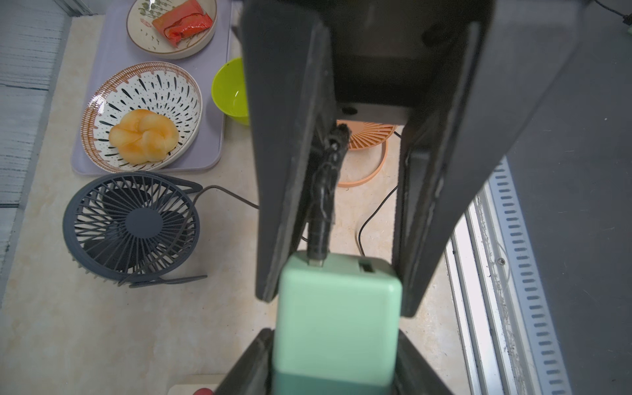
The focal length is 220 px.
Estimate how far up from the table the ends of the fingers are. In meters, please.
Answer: 0.239
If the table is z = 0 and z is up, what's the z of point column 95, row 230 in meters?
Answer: 0.116
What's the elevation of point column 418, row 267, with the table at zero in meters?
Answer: 0.276
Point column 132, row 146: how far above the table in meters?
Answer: 0.042
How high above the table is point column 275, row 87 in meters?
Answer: 0.300
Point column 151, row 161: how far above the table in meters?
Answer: 0.022
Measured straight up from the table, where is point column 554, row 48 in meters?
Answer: 0.306
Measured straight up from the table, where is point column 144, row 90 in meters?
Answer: 0.018
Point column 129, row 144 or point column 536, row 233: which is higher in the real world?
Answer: point column 129, row 144
